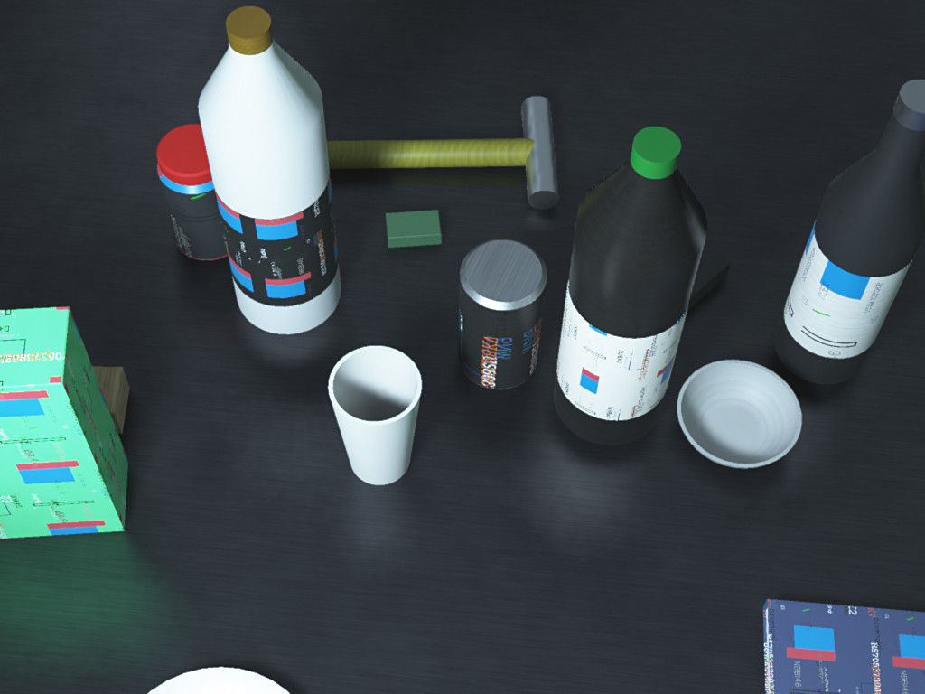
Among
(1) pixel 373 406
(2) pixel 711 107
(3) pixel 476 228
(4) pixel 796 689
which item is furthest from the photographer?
(2) pixel 711 107

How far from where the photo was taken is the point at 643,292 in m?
0.961

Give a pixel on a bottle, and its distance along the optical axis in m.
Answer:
[858,252], 1.028 m

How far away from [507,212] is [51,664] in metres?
0.535

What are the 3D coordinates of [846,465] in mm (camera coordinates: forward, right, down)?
(1132, 304, 94)

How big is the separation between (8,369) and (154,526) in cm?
22.3

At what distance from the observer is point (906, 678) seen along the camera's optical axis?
102.0 cm

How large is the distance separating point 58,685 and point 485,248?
44.6cm

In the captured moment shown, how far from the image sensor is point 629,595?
1.070m

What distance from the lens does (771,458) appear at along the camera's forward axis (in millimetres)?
1102

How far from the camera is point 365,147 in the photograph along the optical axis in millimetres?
1270

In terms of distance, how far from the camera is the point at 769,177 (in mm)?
1291

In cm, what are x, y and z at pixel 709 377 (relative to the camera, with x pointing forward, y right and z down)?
(115.1, 19.8, 2.4)

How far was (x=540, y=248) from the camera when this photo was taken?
1.244 meters

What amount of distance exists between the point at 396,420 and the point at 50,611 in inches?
11.64

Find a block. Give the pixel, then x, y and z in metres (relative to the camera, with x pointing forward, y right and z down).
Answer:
(413, 229), at (1.235, -0.042, -0.102)

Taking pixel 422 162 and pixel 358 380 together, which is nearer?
pixel 358 380

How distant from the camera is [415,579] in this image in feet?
3.525

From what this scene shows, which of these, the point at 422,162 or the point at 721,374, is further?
the point at 422,162
